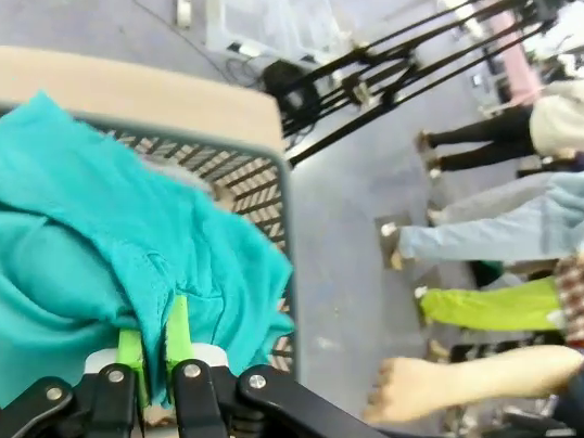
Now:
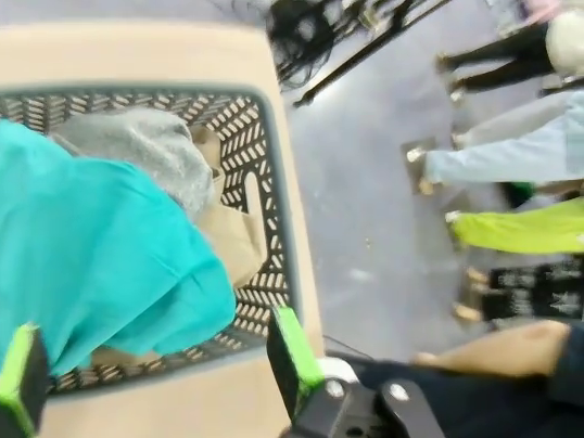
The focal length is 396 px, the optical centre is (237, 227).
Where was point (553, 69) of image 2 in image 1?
[533, 151]
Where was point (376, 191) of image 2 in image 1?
[347, 263]
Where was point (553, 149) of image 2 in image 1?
[528, 229]
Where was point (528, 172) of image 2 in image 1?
[501, 251]
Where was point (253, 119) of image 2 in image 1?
[269, 181]
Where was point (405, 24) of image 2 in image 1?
[394, 102]
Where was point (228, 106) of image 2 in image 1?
[244, 165]
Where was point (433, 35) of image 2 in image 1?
[416, 113]
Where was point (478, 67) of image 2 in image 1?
[457, 147]
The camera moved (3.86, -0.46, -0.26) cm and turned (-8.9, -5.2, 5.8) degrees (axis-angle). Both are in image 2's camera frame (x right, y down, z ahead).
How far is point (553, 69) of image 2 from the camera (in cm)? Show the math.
In image 1: (533, 151)
Lens distortion: too large to triangulate
Depth by eye ≈ 169.6 cm
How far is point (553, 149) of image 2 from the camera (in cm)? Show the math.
In image 1: (528, 229)
Lens distortion: too large to triangulate
Depth by eye ≈ 120.0 cm
